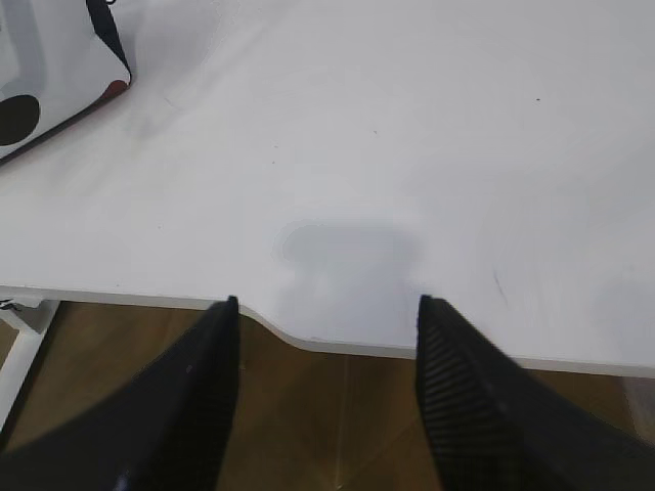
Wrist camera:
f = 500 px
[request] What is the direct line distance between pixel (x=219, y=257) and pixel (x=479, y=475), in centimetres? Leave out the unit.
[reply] 30.7
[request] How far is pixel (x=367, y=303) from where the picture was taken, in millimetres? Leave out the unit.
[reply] 340
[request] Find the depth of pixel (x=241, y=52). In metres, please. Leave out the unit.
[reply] 0.505
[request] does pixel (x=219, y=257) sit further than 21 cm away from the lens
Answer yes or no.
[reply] yes
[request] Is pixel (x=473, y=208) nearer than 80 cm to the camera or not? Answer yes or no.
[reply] yes
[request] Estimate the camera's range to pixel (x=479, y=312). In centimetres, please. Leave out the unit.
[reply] 33.3
